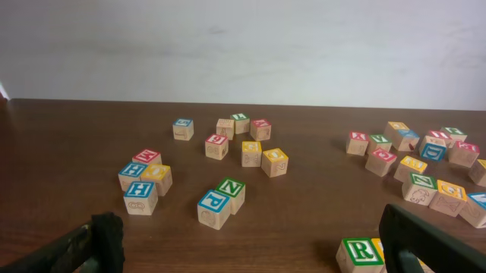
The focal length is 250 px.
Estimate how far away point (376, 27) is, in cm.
54.7
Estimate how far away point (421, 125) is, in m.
0.56
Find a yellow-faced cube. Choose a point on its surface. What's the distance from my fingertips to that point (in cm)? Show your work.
Where the fingertips would meet: at (240, 223), depth: about 9.5 cm
Yellow-faced cube: at (276, 158), depth: about 37.6 cm
Ahead = object depth - fingertip depth = 37.6 - 9.5 = 28.1 cm
Right of the fingertips: about 5.1 cm
Down from the fingertips: about 0.0 cm
Straight-line distance = sqrt(ahead^2 + right^2 + down^2) = sqrt(28.1^2 + 5.1^2 + 0.0^2) = 28.6 cm
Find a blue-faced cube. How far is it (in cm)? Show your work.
Position in the image: (140, 197)
Edges: (124, 198), (157, 198)
Size in pixels = 157 - 124 = 33 px
Real size: about 3.9 cm
Depth = focal length * real size / size in pixels = 250 * 3.9 / 33 = 29.5 cm
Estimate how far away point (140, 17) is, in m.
0.53
